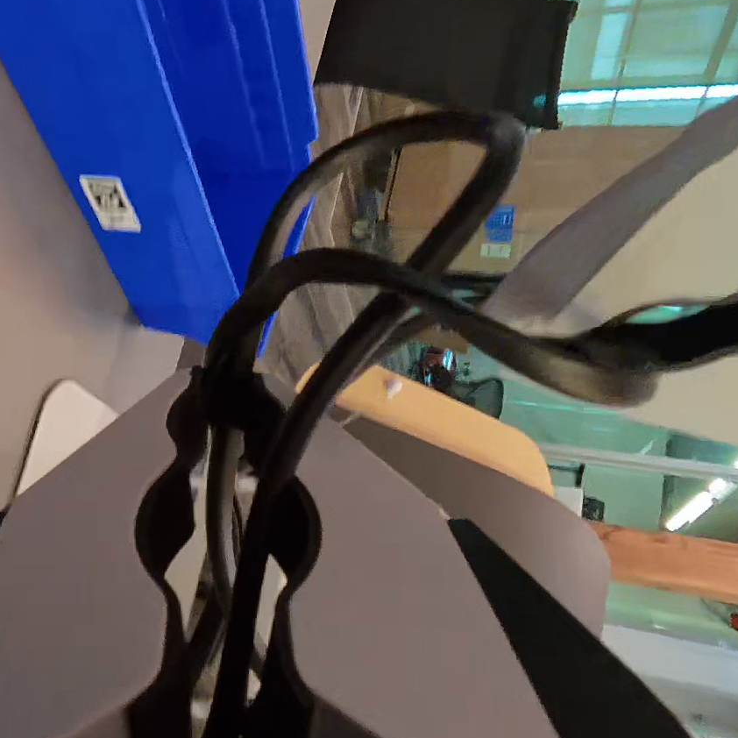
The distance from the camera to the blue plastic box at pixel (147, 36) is 33.3 cm.
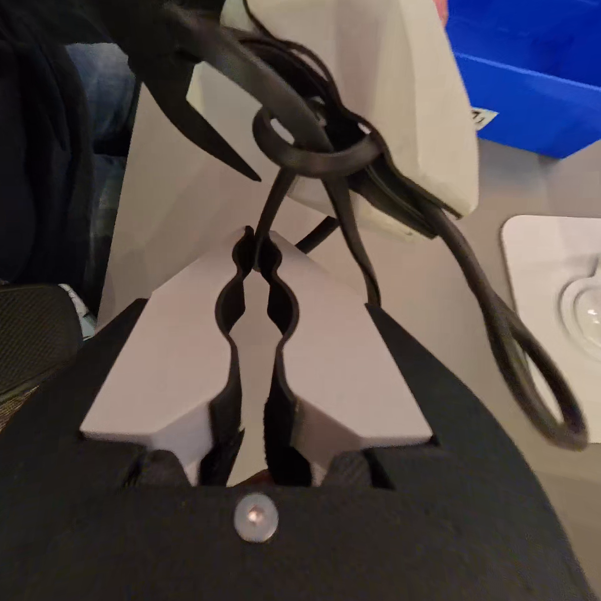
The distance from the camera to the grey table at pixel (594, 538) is 36.9 cm.
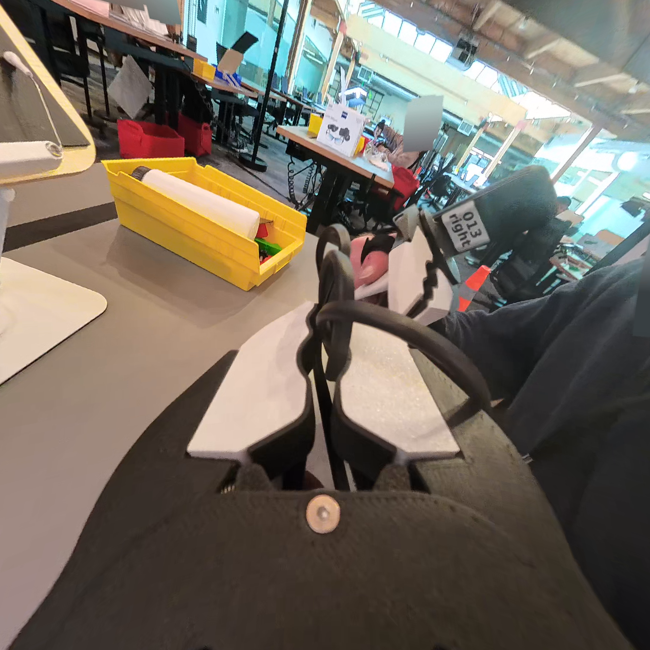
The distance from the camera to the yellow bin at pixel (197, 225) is 43.3 cm.
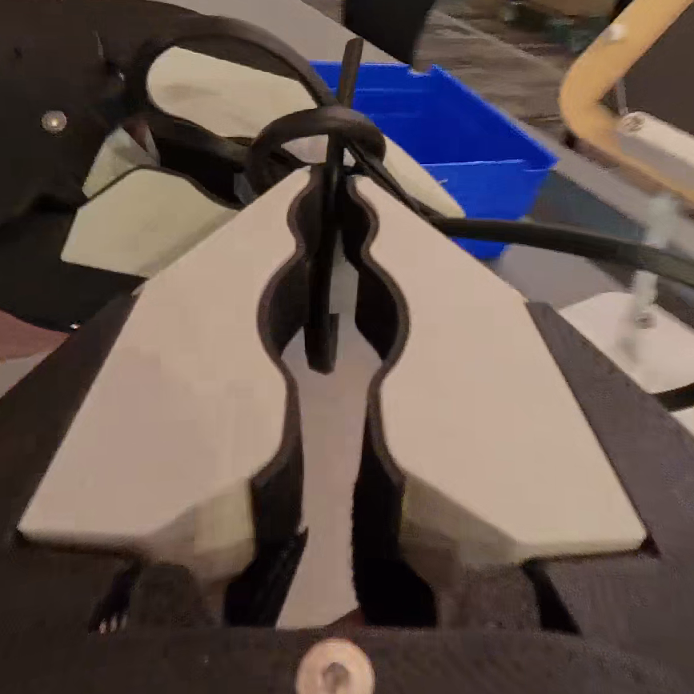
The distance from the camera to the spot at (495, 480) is 7.3 cm.
